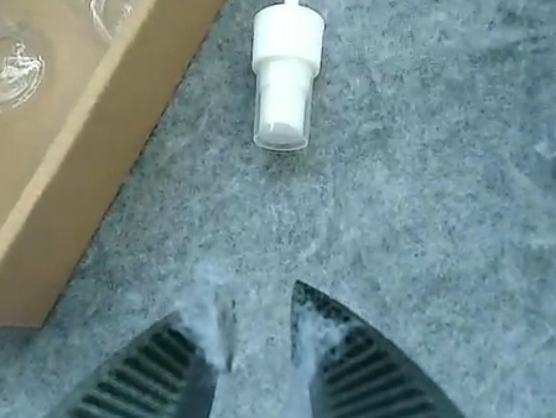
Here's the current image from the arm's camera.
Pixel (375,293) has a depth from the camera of 17.1 centimetres.
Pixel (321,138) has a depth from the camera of 18.7 centimetres.
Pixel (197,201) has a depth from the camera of 18.7 centimetres.
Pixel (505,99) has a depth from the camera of 18.2 centimetres.
